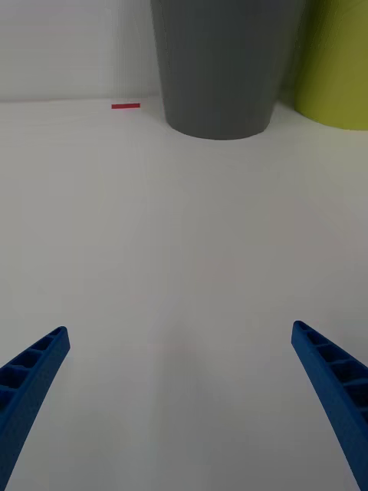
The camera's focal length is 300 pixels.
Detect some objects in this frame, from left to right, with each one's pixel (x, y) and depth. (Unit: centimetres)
- red tape strip: [129, 105]; 48.0 cm
- dark gray pot: [222, 63]; 33.0 cm

